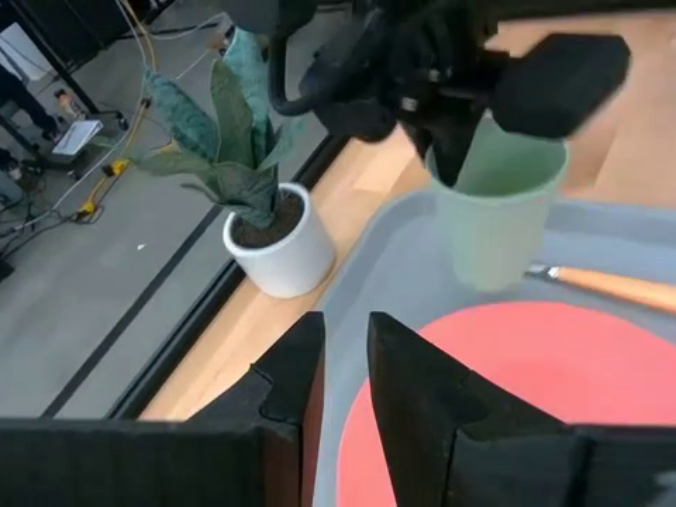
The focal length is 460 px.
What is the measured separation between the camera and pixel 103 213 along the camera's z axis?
2.416m

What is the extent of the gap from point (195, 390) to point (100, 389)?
4.696 ft

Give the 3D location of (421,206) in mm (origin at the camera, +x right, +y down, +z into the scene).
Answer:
(84, -48, 472)

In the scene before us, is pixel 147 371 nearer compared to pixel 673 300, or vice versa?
pixel 673 300

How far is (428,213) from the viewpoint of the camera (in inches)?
18.59

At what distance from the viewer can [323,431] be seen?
35.7 cm

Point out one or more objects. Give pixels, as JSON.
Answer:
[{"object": "mint-green cup", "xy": [496, 197]}]

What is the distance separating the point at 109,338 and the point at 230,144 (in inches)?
66.61

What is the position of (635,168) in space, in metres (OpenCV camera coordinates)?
(0.270, -0.077, 0.436)

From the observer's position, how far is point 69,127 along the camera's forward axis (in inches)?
123.25

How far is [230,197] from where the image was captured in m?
0.379

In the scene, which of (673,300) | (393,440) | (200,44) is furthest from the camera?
(200,44)

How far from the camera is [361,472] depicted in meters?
0.315

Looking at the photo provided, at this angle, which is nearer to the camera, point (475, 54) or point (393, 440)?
point (393, 440)

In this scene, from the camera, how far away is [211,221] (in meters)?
2.045

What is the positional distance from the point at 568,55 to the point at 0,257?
299.5cm

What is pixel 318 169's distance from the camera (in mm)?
568

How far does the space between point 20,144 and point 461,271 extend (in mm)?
3344
